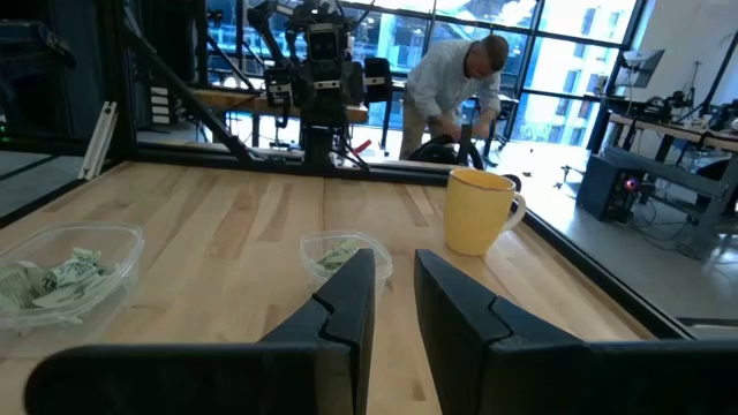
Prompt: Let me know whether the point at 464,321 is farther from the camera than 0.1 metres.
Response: no

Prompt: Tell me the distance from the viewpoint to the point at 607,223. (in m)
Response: 3.24 metres.

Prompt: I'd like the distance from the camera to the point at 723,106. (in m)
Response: Somewhere near 2.83 metres.

